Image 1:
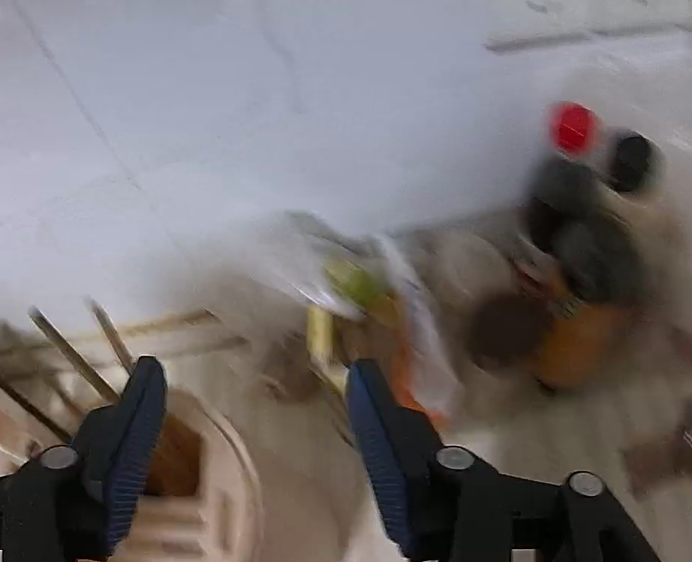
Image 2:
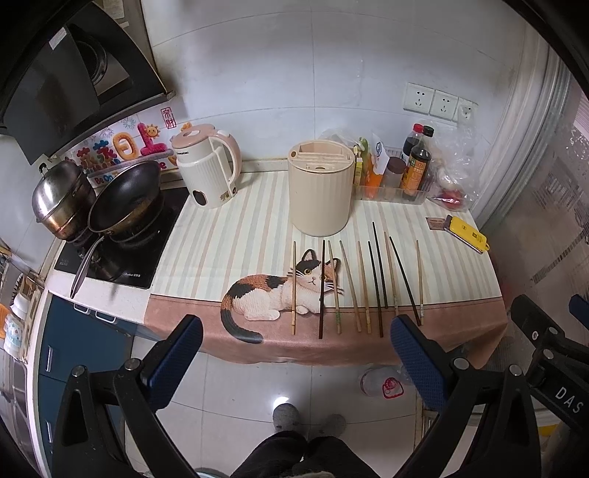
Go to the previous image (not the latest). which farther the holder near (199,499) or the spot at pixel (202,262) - the spot at pixel (202,262)
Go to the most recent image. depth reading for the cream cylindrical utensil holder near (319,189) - 455 millimeters
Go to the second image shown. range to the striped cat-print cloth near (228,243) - 591 millimeters
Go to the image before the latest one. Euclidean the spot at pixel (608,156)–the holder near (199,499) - 265 millimeters
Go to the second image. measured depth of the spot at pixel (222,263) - 556 millimeters
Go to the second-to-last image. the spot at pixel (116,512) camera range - 69 millimeters
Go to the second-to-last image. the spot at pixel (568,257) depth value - 271 millimeters
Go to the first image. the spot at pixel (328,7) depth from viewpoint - 231 millimeters
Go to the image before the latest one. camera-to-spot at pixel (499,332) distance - 303 millimeters
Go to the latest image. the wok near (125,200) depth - 628 millimeters
